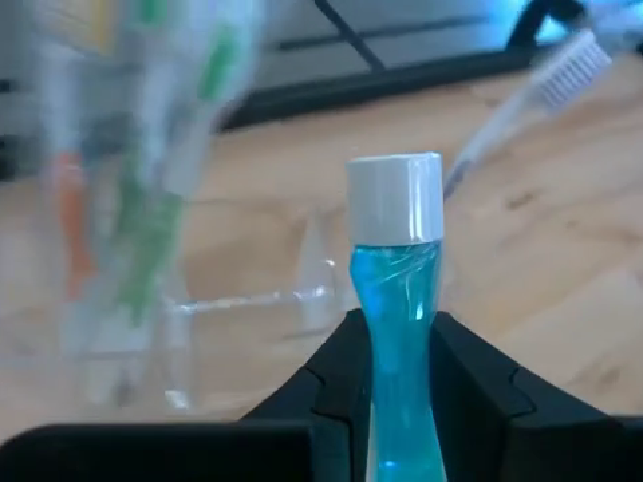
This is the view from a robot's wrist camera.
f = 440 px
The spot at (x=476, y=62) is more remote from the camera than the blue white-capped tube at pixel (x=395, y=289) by 340 mm.
